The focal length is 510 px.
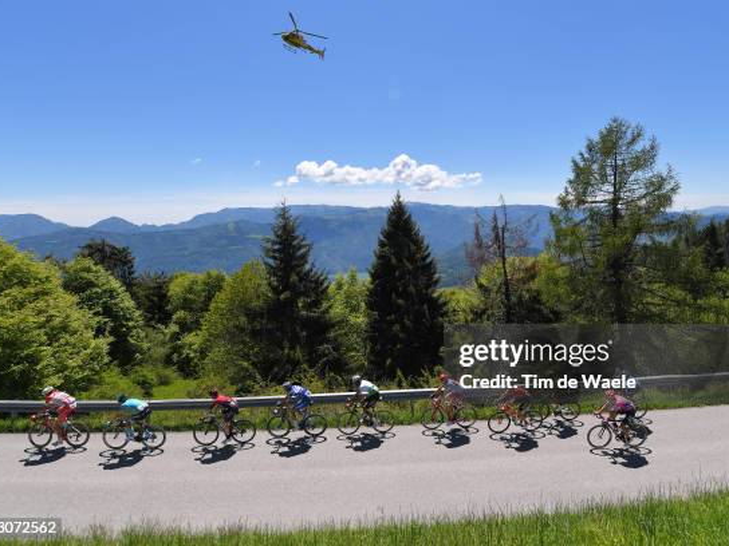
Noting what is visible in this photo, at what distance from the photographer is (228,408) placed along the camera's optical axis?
512 inches

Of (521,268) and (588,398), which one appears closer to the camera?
(588,398)

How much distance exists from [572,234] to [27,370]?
946 inches

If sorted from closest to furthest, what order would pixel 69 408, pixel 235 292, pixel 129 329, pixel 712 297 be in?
pixel 69 408, pixel 712 297, pixel 235 292, pixel 129 329

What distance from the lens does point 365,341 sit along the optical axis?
3847cm

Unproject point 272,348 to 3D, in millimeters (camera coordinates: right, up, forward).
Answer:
(-5953, -4921, 32908)

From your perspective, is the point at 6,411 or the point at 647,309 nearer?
the point at 6,411

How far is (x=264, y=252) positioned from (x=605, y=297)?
20.6m

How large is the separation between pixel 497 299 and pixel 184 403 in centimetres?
1751

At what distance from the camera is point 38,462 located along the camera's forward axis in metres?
11.7

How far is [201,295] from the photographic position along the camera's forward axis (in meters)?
68.6

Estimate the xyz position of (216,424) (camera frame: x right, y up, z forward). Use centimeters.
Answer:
(-379, -390, 1302)

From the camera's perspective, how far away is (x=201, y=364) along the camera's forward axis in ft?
161

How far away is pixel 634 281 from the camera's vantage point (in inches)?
869

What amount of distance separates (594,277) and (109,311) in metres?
46.5

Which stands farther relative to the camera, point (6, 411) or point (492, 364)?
point (492, 364)

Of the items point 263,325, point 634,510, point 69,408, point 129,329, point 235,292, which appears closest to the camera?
point 634,510

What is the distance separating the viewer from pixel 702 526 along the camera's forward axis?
19.2ft

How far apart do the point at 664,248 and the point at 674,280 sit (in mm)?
1449

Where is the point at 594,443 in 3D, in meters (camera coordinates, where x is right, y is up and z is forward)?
(5.71, -4.25, 12.51)

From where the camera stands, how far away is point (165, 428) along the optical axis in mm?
13902

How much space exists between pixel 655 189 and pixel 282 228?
2152 centimetres

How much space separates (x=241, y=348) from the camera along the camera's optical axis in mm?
35781
